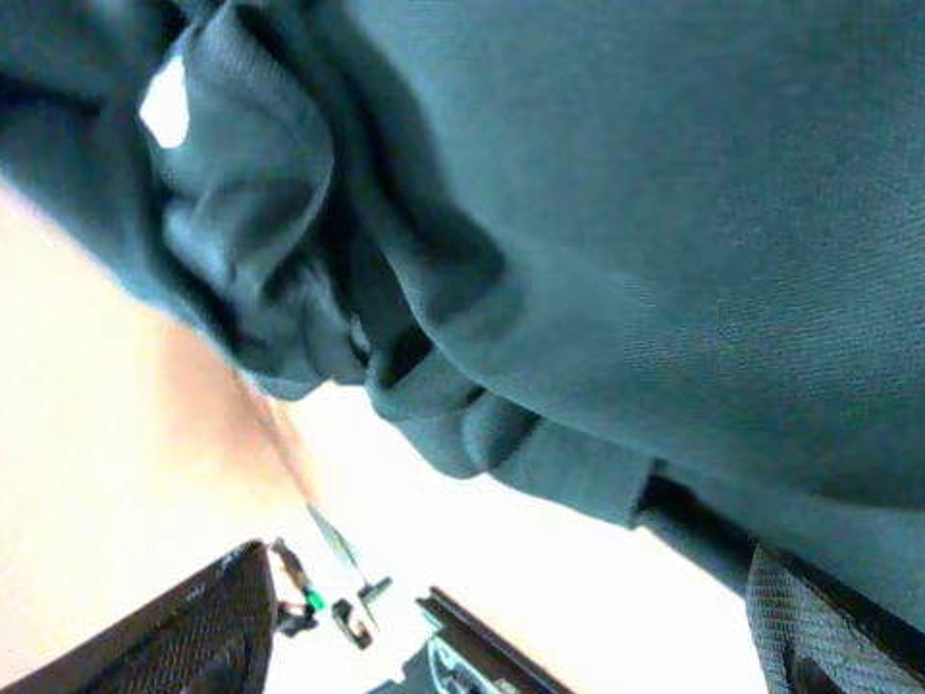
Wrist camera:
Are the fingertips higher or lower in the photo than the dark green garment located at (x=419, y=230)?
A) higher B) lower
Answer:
B
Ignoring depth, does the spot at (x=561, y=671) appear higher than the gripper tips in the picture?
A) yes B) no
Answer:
B
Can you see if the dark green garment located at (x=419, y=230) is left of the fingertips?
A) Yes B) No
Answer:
A
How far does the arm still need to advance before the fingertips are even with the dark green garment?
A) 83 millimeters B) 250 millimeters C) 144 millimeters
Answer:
A
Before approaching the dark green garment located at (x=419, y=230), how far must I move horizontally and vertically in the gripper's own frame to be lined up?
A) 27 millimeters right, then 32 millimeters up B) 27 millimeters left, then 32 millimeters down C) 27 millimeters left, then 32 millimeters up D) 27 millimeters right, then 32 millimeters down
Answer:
C
